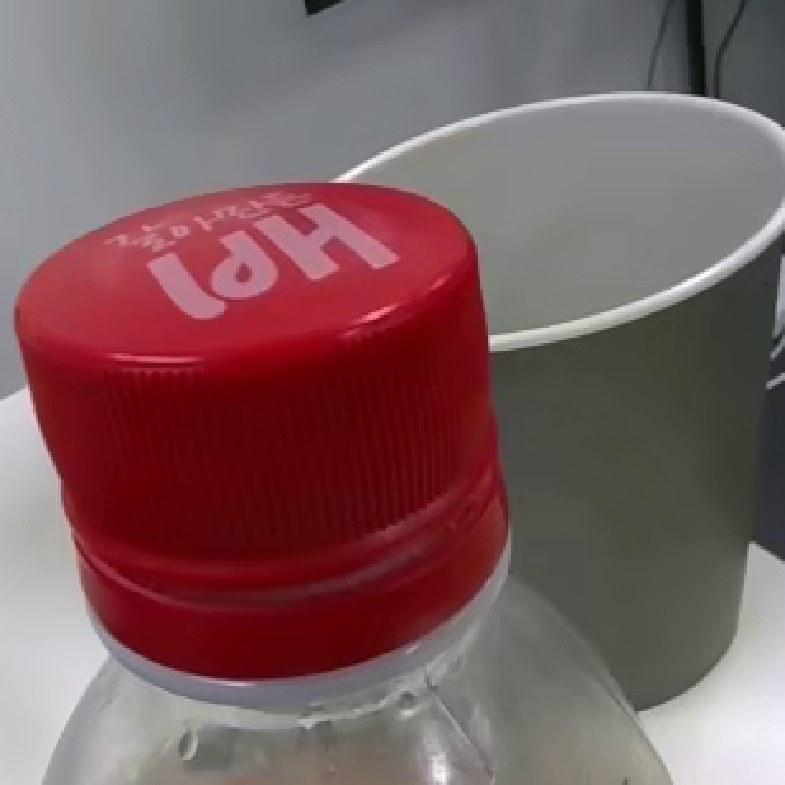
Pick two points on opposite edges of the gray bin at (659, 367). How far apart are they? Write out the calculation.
Actual size: about 23.2 cm
Edge pixels: (547, 103), (746, 563)
Size in pixels = sqrt((746 - 547)^2 + (563 - 103)^2) = 501 px
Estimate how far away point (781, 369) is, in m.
1.84
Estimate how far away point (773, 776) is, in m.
0.44
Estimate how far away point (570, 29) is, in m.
2.00
